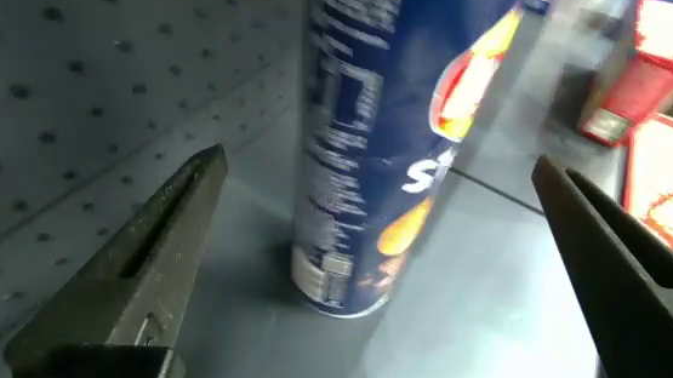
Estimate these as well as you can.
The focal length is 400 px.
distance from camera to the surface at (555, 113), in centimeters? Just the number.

39.3

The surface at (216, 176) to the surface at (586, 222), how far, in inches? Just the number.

4.0

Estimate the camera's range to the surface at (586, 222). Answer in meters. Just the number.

0.095

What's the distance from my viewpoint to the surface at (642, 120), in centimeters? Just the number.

33.8

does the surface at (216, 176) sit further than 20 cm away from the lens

No

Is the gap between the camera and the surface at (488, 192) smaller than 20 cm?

No

